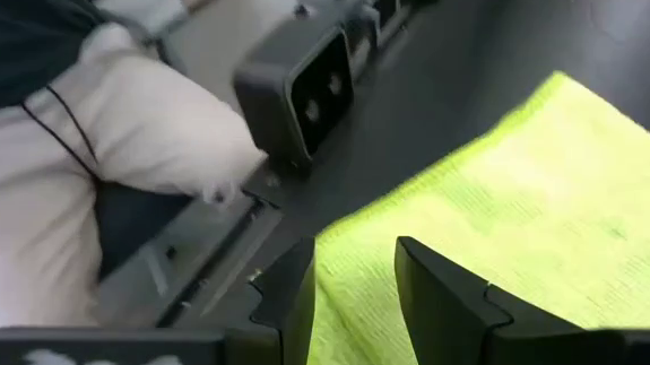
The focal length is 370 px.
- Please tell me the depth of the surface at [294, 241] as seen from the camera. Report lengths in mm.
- 141 mm.
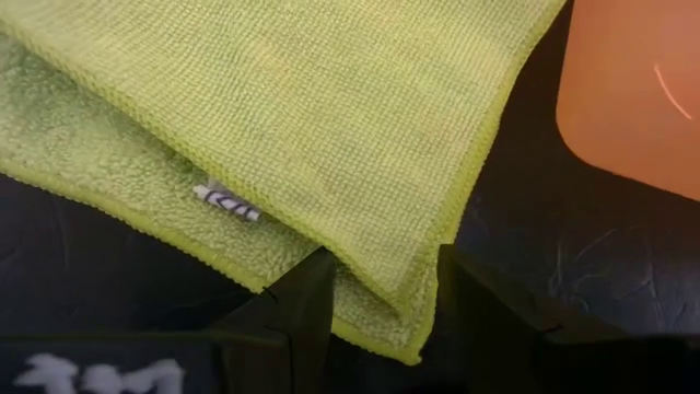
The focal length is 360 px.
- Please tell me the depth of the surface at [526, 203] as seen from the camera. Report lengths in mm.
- 132 mm.
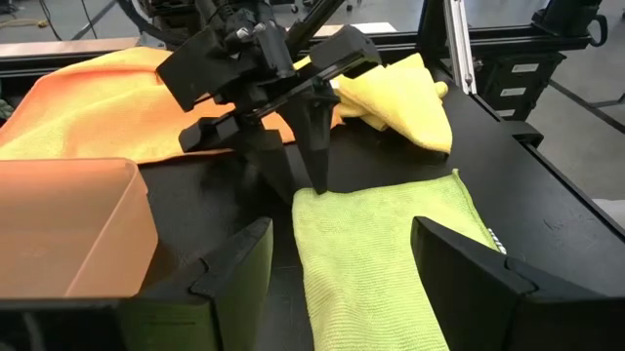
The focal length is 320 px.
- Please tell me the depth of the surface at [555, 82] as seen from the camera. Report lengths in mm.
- 2176 mm.
